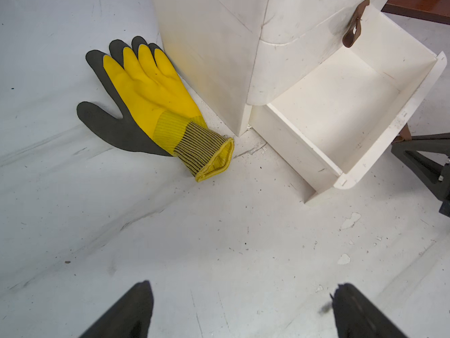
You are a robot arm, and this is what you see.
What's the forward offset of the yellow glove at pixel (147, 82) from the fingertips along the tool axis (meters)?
0.255 meters
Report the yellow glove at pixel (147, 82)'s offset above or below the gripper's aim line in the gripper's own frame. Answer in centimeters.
up: 4.6 centimeters
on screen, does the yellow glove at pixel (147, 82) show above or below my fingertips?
above
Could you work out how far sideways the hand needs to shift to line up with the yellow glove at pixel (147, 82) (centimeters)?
left: 13.2 centimeters
